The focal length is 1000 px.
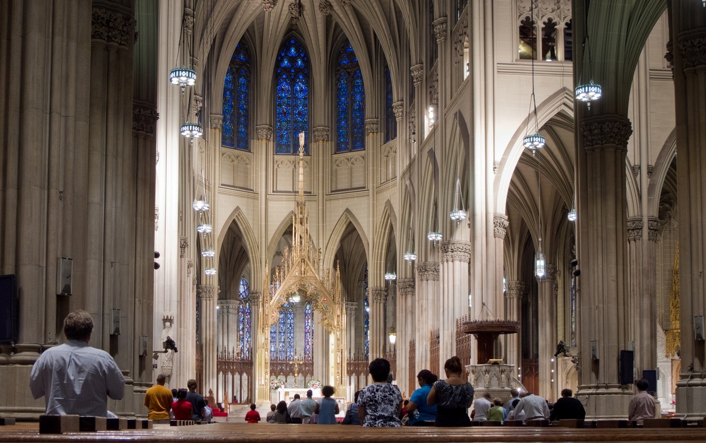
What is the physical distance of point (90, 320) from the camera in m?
7.04

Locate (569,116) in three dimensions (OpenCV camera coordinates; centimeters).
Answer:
(645, -312, 2966)

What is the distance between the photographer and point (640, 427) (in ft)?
34.4

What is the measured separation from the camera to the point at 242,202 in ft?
153

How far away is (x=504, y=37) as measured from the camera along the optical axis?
2939 cm

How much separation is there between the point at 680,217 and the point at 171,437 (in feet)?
40.8

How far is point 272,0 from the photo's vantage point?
145 ft

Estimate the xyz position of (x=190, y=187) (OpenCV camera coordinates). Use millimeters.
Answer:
(-5773, -1211, 35375)

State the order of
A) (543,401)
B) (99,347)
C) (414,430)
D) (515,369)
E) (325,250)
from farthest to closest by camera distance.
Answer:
(325,250) → (515,369) → (543,401) → (99,347) → (414,430)

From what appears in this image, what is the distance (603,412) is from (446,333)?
14.3 metres

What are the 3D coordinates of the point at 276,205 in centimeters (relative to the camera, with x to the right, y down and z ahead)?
(-363, -78, 4744)

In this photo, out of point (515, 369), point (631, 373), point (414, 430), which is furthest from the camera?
point (515, 369)

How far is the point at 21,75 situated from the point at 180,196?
66.8ft

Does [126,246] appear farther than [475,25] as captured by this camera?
No

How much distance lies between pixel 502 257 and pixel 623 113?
8.69m

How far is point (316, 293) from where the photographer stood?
41.0 m

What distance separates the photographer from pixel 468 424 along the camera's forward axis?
979 centimetres

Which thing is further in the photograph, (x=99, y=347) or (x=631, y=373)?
(x=631, y=373)

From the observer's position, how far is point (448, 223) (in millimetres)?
34719

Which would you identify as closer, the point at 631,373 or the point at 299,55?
the point at 631,373

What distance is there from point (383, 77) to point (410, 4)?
7249 mm

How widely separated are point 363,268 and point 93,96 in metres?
38.2

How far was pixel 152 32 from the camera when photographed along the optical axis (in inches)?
738
